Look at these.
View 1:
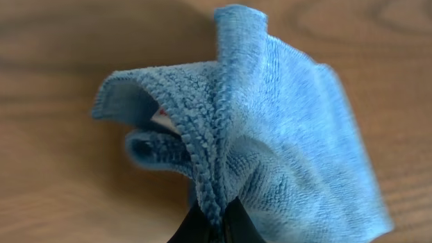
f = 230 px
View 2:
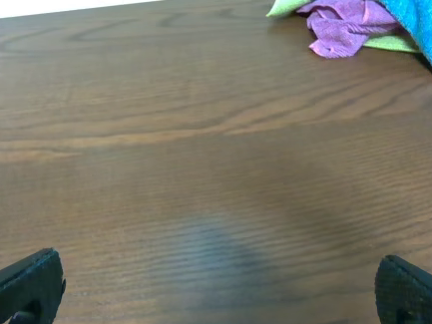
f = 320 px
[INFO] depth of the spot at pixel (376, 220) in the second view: 0.247 m
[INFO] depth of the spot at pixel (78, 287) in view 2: 0.224 m
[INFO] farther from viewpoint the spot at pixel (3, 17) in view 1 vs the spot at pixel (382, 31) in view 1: the spot at pixel (382, 31) in view 1
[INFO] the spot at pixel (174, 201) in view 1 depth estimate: 0.172 m
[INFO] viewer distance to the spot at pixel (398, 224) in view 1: 0.208 m
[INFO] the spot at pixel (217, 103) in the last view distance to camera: 0.351 m
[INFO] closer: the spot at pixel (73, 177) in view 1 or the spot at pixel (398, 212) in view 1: the spot at pixel (73, 177) in view 1
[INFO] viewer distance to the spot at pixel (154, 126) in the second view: 0.331 m
